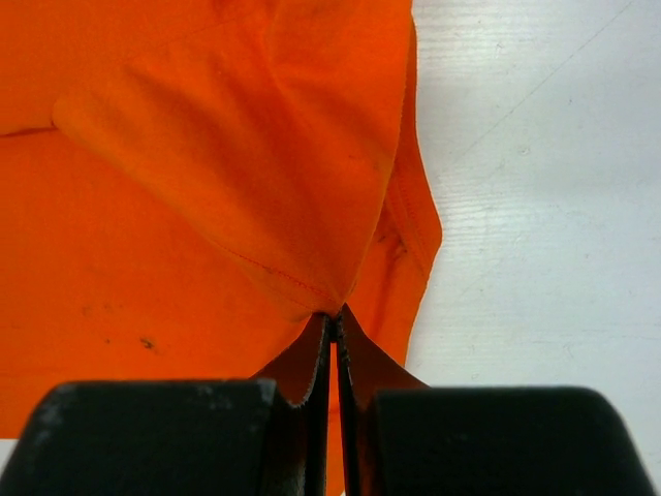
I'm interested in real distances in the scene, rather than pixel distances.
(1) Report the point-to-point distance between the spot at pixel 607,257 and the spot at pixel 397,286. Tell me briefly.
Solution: Roughly 0.126 meters.
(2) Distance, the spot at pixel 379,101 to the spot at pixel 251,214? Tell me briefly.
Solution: 0.079 meters or so.
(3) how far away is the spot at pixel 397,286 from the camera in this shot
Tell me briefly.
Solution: Looks like 0.244 meters.
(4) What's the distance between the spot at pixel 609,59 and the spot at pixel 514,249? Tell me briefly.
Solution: Estimated: 0.107 meters.
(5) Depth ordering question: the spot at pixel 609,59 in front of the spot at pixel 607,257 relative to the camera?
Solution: Yes
